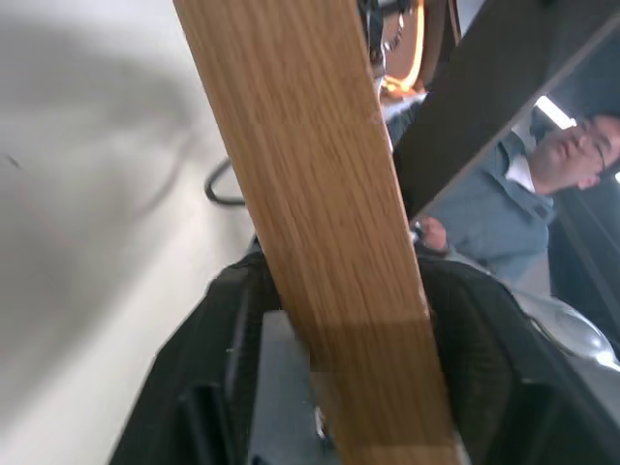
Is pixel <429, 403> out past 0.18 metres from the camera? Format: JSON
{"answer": false}
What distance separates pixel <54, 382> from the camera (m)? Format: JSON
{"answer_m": 0.165}
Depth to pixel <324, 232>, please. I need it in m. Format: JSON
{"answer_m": 0.079}
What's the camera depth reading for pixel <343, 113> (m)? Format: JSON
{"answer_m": 0.073}
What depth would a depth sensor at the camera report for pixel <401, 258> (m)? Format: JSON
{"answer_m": 0.076}
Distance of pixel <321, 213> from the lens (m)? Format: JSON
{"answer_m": 0.078}
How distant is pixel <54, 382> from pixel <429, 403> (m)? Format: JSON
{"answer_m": 0.164}
